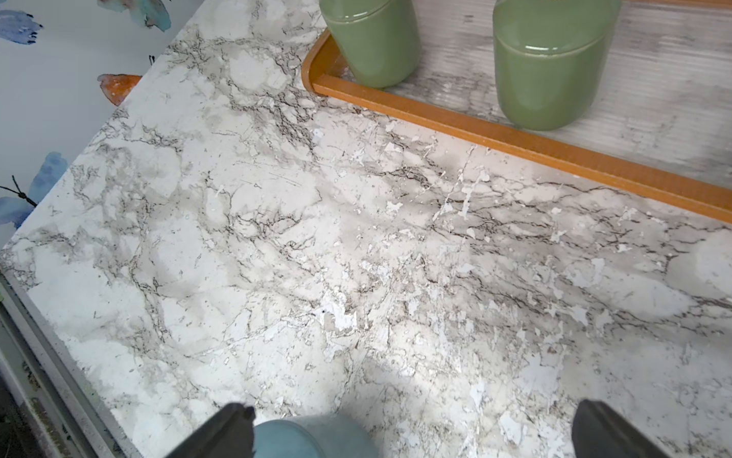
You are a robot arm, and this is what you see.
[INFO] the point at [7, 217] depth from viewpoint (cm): 56
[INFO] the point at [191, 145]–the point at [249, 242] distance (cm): 17
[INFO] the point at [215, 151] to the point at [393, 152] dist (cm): 22
